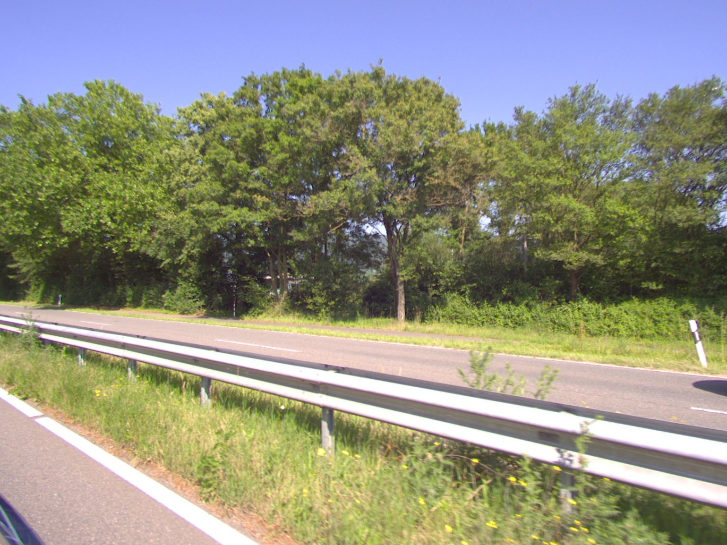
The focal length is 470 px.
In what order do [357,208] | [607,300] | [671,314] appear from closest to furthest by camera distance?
[357,208] < [671,314] < [607,300]

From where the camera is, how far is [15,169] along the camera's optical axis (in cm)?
3055

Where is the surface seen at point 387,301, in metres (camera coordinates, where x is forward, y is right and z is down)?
(29.42, 1.52, 1.72)

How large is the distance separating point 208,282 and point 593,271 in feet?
78.3

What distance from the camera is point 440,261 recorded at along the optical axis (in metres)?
30.5

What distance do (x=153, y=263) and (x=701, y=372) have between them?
36.4 m

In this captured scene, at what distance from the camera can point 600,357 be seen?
12.1m

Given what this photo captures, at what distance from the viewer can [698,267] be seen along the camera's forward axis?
2007 centimetres

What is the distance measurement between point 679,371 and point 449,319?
17.0m

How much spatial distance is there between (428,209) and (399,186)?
1833mm

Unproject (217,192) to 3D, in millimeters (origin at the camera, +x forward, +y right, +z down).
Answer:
(23537, -7233, -3850)

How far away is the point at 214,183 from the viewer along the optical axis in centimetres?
2659

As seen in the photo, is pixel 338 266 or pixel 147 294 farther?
pixel 147 294

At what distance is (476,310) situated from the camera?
26.9 meters

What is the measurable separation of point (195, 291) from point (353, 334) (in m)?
16.6

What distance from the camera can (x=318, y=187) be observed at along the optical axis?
23551 millimetres

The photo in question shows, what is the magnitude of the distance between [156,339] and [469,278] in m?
18.5

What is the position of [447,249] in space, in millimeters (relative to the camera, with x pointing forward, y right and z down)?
(29513, 5295, -1406)

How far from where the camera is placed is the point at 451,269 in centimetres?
2861

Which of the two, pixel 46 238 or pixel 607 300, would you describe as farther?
pixel 46 238

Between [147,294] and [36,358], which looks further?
[147,294]

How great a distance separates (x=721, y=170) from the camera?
1854cm

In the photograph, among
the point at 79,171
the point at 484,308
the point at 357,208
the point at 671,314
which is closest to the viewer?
the point at 357,208
